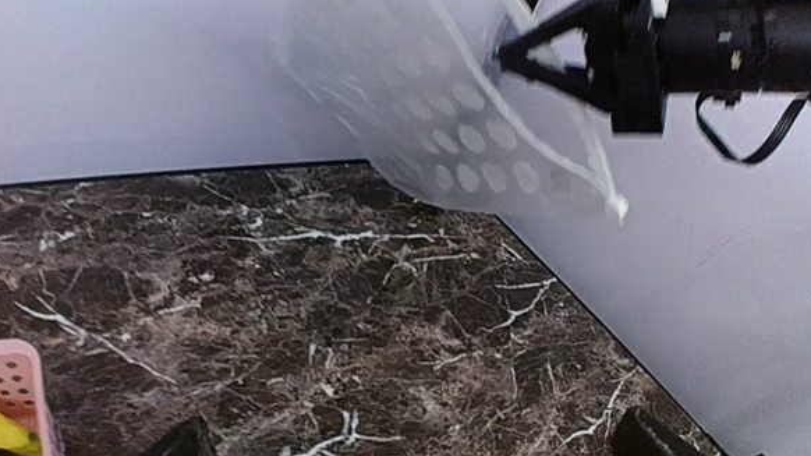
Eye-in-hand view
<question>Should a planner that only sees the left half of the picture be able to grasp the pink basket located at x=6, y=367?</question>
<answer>yes</answer>
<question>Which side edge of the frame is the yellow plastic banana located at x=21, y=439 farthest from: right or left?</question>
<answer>right</answer>
